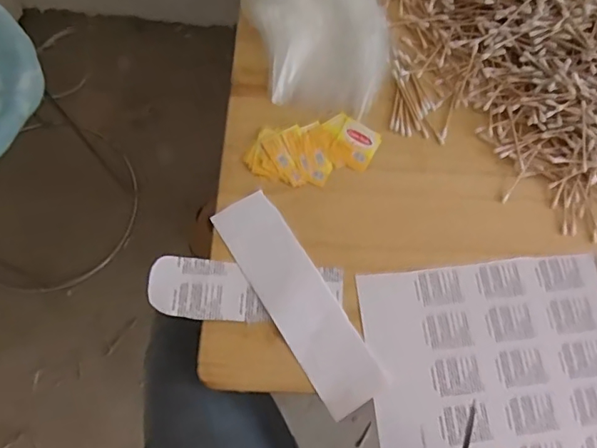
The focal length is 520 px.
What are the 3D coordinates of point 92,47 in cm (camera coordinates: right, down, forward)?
(-42.3, -36.3, 108.5)

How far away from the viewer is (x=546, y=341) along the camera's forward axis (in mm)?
470

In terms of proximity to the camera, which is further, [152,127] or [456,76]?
[152,127]

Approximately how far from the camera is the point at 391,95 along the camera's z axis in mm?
544

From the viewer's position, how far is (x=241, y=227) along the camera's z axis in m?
0.495

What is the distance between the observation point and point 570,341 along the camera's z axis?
0.469 m

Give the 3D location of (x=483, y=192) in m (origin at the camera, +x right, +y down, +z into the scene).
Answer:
(0.185, -0.031, 0.517)

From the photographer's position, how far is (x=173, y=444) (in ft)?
1.517

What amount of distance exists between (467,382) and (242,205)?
260 millimetres

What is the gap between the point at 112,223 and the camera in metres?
0.976

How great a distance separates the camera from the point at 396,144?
0.528 meters

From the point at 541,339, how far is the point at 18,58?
2.132 ft

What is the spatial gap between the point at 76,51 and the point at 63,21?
67 millimetres

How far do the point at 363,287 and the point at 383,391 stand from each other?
0.302 feet

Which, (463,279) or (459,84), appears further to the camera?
(459,84)

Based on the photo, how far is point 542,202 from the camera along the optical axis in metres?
0.516

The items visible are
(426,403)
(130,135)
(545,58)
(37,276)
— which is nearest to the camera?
(426,403)

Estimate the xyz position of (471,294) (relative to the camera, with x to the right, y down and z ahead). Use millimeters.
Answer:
(162, 66, 484)

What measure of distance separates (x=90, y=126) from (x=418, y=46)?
0.745 m

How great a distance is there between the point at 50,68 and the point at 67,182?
281 millimetres

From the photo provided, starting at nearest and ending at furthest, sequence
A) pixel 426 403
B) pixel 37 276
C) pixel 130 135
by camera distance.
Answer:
pixel 426 403, pixel 37 276, pixel 130 135

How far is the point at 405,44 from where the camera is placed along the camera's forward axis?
0.561 metres

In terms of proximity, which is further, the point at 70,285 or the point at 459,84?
the point at 70,285
